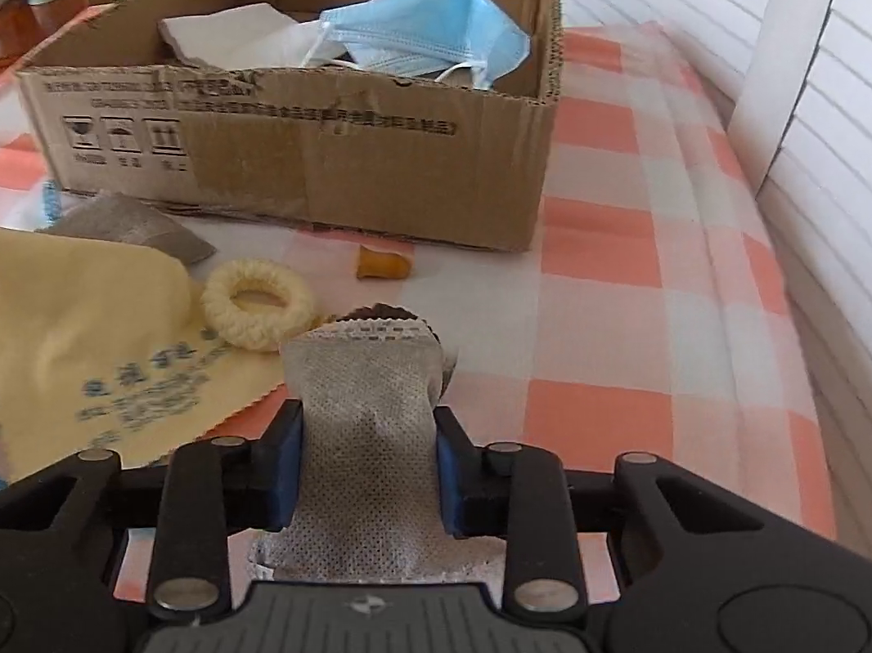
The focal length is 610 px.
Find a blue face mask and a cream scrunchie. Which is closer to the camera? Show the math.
Blue face mask: at (431, 28), depth ≈ 34.3 cm
Cream scrunchie: at (254, 330), depth ≈ 22.2 cm
Compare the depths: 22.2 < 34.3
Answer: cream scrunchie
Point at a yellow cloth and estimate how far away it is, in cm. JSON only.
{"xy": [91, 342], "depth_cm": 21.1}
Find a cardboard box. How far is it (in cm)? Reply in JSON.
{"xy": [327, 145], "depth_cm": 24.2}
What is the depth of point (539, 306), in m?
0.243
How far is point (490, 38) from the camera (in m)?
0.302
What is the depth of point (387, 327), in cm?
15.6
